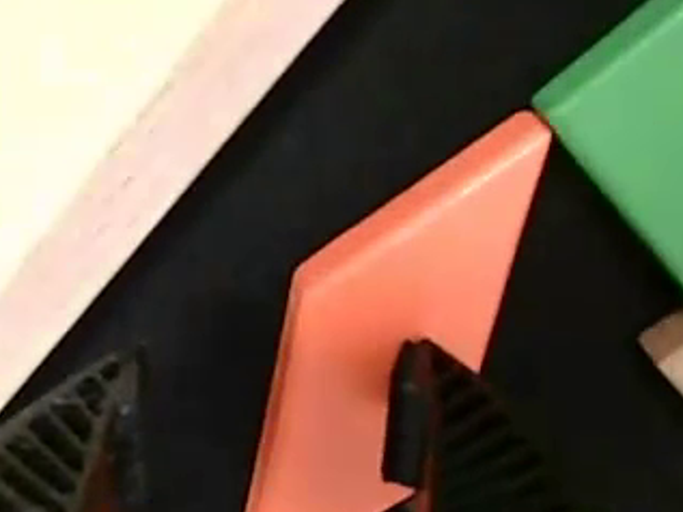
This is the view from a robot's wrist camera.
The spot at pixel (212, 498) appears at a camera distance of 13.8cm.
From the look of it, the spot at pixel (500, 48) is 11.8cm from the camera.
Going straight from the spot at pixel (419, 149) to the spot at pixel (500, 48) covers 1.5cm.
Comparing how far the spot at pixel (419, 149) and the spot at pixel (634, 459) are from the camera, the farther is the spot at pixel (634, 459).
Seen from the camera, the spot at pixel (565, 214) lies at a depth of 12.7cm.
In this image, the depth of the spot at pixel (666, 293) is roughly 13.3cm.
Along the camera's viewing axis, the spot at pixel (160, 287) is 12.5cm out.
